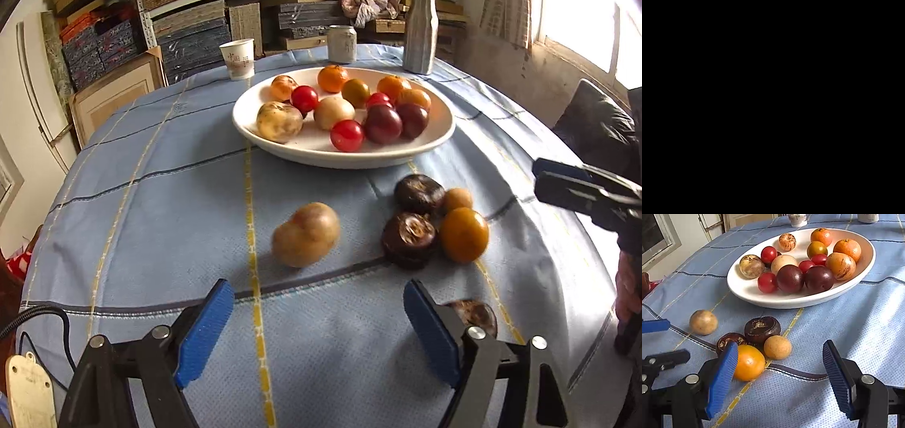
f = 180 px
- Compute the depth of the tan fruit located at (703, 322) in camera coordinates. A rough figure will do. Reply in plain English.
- It's 25 cm away.
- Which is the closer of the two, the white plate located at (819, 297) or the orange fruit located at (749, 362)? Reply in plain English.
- The orange fruit is nearer.
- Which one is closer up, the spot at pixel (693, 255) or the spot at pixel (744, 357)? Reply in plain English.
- The spot at pixel (744, 357).
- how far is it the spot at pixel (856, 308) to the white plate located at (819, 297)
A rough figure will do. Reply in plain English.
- Straight line: 6 cm.
